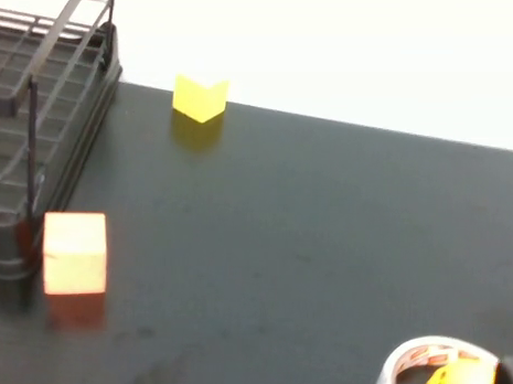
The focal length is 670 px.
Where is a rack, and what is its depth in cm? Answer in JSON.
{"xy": [20, 83], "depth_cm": 35.3}
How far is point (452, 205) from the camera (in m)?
0.580
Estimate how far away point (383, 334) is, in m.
0.449
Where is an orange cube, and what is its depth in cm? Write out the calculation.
Position in the image: (74, 235)
Endpoints: (75, 212), (75, 326)
Apparent size = 326 - 212 = 114 px
Physical size ≈ 7.1 cm
Distance from the camera = focal length · physical size / apparent size = 670 · 7.1 / 114 = 41.7 cm
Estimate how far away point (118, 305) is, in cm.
42.4
